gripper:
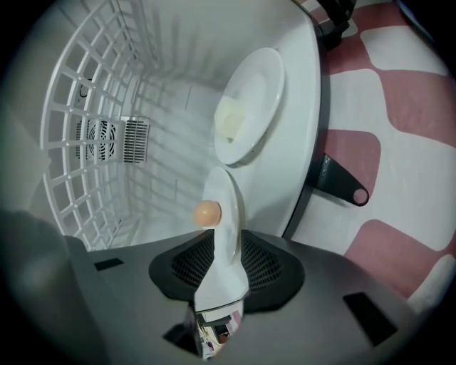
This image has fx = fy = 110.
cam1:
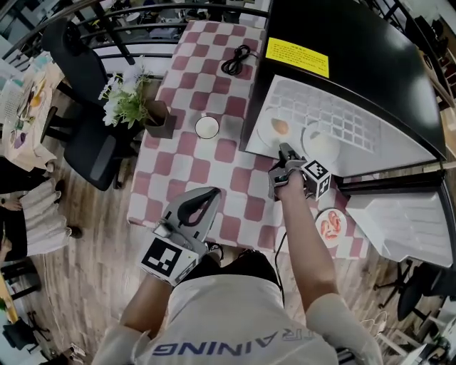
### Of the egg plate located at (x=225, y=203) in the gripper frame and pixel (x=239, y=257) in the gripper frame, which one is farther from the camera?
egg plate located at (x=225, y=203) in the gripper frame

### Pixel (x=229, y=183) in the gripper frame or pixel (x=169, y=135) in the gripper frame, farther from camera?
pixel (x=169, y=135) in the gripper frame

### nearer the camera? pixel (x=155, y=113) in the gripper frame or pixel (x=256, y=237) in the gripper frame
pixel (x=256, y=237) in the gripper frame

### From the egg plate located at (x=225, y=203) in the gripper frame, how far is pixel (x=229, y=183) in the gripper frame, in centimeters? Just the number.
3.1

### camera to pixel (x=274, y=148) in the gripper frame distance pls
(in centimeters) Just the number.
8.4

